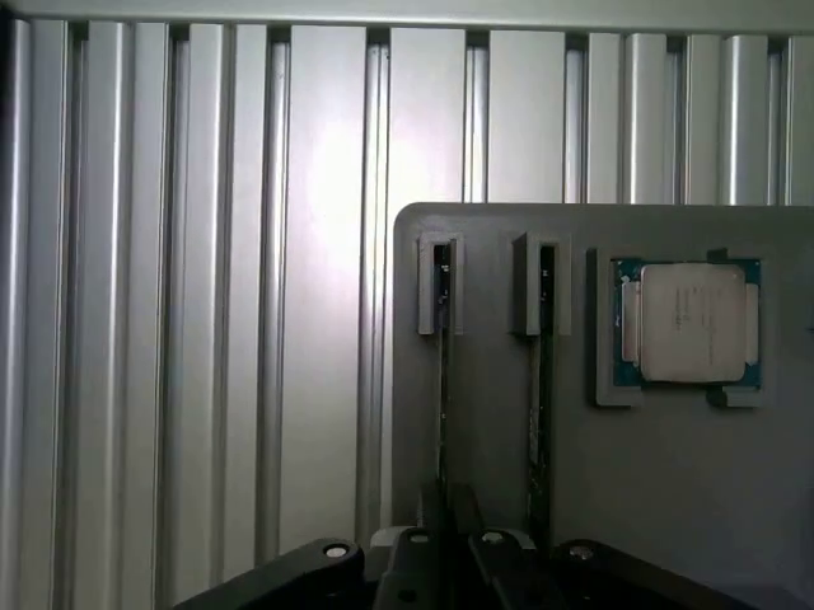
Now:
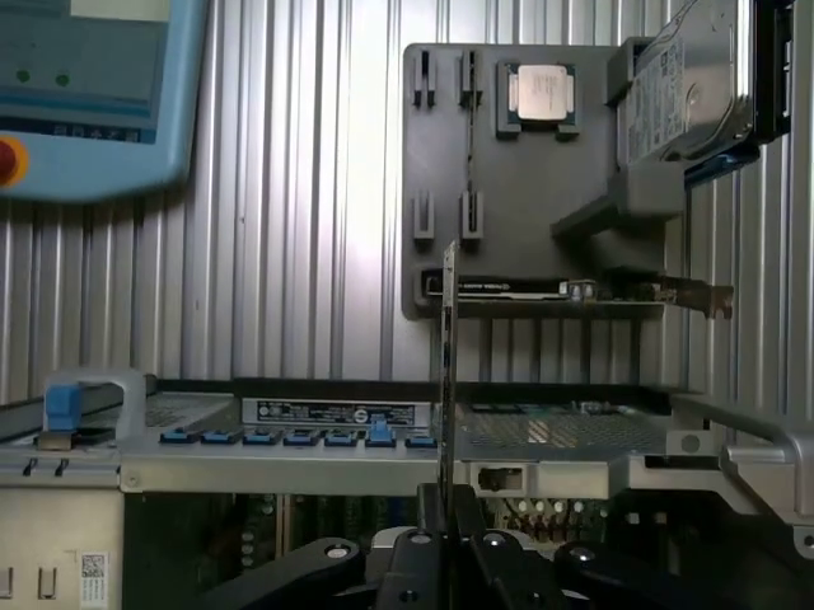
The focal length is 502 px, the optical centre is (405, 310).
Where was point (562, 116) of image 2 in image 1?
[737, 374]
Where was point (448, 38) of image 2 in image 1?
[486, 193]
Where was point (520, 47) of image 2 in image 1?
[640, 216]
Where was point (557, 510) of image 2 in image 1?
out of view
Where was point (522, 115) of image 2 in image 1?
[649, 373]
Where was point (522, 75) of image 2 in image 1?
[649, 287]
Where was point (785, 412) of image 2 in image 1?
out of view
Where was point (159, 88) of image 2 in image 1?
out of view
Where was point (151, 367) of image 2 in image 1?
out of view
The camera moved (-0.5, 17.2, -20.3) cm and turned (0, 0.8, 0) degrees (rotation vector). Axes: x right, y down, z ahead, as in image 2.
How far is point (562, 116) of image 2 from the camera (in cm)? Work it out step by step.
In image 1: (737, 374)
Lens distortion: small
Corrected for the turn = (737, 374) rotated by (0, -0.8, 0) degrees = (727, 373)
Shift in y = 373 − 116 = 257 px
Pixels from centre = 373 − 310 = 63 px
Depth = (focal length × move down − pixels from centre × move ahead) / shift = (502 × 17.2 − 63 × (-20.3)) / 257 = (8634.4 − (-1278.9)) / 257 = 9913.3 / 257 = 38.6 cm
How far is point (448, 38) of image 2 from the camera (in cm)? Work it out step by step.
In image 1: (486, 193)
Lens distortion: small
Corrected for the turn = (486, 193) rotated by (0, -0.8, 0) degrees = (479, 193)
Shift in y = 193 − 38 = 155 px
Pixels from centre = 193 − 310 = -117 px
Depth = (focal length × move down − pixels from centre × move ahead) / shift = (502 × 17.2 − (-117) × (-20.3)) / 155 = (8634.4 − 2375.1) / 155 = 6259.3 / 155 = 40.4 cm
